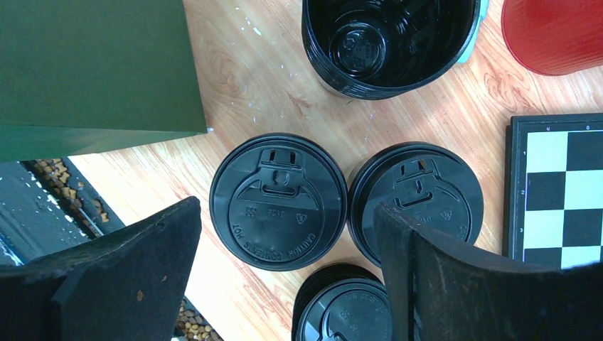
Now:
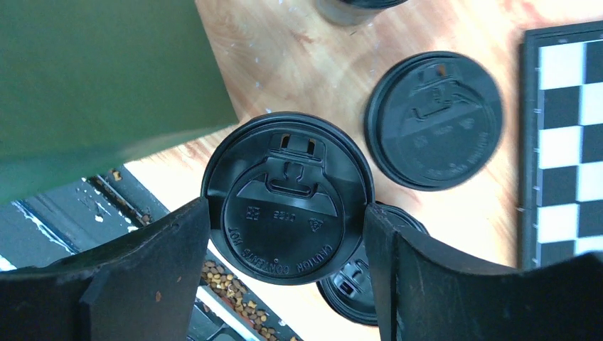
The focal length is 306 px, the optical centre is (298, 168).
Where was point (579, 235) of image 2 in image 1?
hidden
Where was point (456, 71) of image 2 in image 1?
[437, 167]
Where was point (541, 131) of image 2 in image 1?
[525, 212]
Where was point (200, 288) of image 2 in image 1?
[177, 335]
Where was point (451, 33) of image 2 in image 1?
[443, 109]
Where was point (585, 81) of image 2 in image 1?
[567, 168]
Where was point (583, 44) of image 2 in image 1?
[567, 133]
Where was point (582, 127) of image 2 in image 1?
[564, 211]
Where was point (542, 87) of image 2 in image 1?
[527, 170]
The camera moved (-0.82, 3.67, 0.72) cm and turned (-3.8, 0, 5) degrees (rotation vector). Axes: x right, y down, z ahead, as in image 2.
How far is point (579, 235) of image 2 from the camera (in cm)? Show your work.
Same point in image 1: hidden, so can't triangulate
Depth by eye ≈ 28.9 cm
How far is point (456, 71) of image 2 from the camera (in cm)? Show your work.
Same point in image 1: (437, 167)
Lens distortion: small
Corrected for the turn = (437, 167) rotated by (3.8, 0, -5) degrees = (436, 135)
Parallax in y = 135 − 71 = 64 px
Pixels from centre = 135 − 168 = -33 px
Depth = (focal length × move down − pixels from centre × move ahead) / parallax = (306 × 3.67 − (-33) × 0.72) / 64 = (1123.02 − (-23.76)) / 64 = 1146.78 / 64 = 17.9 cm
